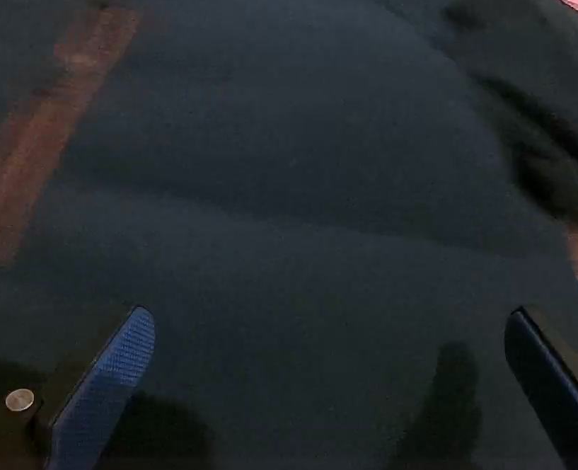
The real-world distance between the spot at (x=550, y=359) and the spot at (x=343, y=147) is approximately 11.0 cm.
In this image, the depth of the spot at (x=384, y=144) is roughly 17.1 cm.
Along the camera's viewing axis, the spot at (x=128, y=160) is 15.2 cm out.
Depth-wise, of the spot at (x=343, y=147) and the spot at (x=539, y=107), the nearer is the spot at (x=343, y=147).
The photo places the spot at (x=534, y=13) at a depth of 21.3 cm.
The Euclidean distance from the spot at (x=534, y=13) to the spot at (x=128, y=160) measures 24.3 cm.
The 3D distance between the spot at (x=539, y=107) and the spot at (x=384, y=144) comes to 9.8 cm.
